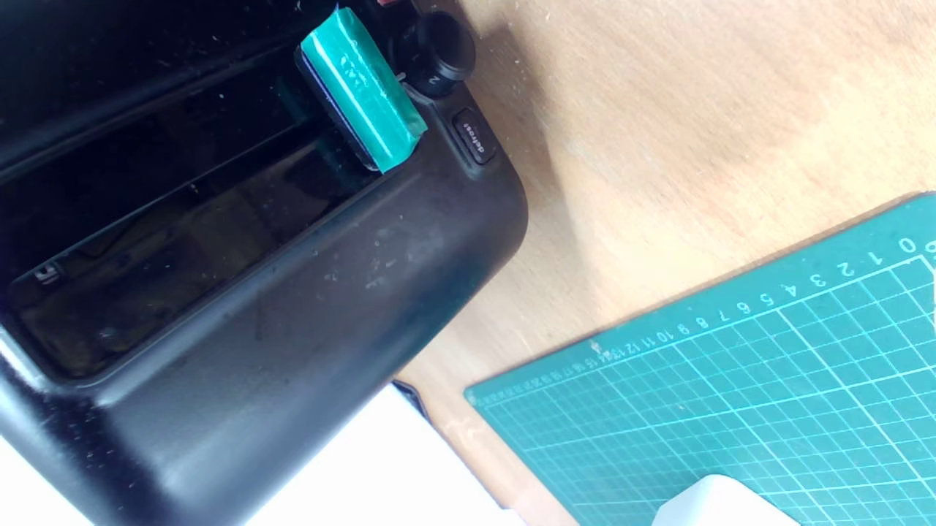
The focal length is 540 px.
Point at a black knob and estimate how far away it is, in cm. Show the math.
Position in the image: (433, 53)
Edge pixels: (411, 27), (459, 81)
Size in pixels = √((459 − 411)² + (81 − 27)²) = 72 px
True size ≈ 3.0 cm
Distance = focal length × true size ÷ size in pixels = 540 × 3.0 ÷ 72 = 22.5 cm
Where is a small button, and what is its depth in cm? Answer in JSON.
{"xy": [479, 145], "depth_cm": 26.4}
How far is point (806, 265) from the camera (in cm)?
24.1
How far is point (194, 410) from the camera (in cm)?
16.9
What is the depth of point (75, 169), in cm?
16.1
